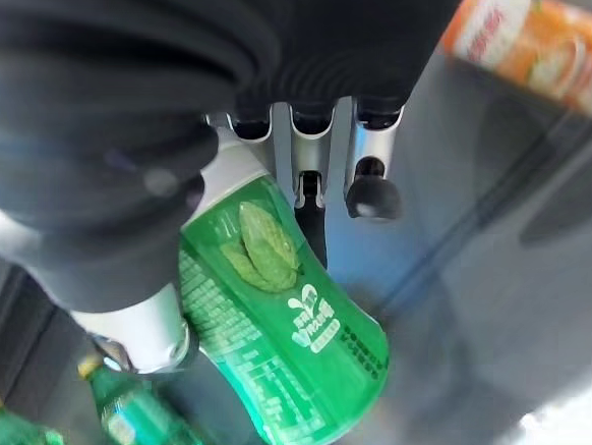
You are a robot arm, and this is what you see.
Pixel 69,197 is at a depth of 50 millimetres.
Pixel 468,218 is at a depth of 301 millimetres.
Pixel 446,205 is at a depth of 308 millimetres.
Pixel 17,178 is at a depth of 47 millimetres.
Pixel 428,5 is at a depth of 58 millimetres.
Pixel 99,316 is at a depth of 74 millimetres.
